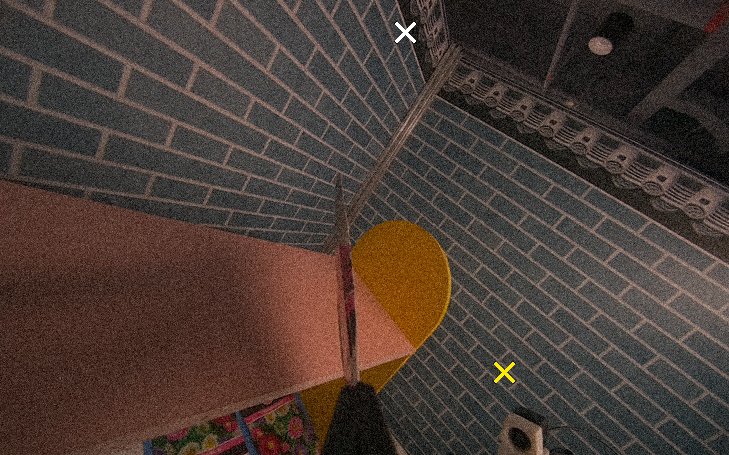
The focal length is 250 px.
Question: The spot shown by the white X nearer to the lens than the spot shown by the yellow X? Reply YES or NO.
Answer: YES

